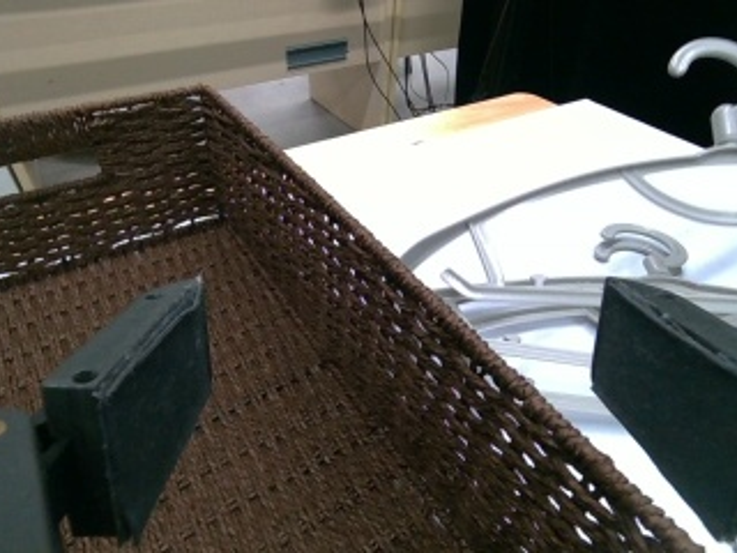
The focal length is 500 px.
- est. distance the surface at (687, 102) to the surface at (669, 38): 0.146 m.
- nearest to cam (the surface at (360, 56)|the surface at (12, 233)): The surface at (12, 233).
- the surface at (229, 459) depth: 0.258 m.
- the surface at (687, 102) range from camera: 1.123 m.
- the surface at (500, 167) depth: 0.525 m.
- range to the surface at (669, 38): 1.109 m.
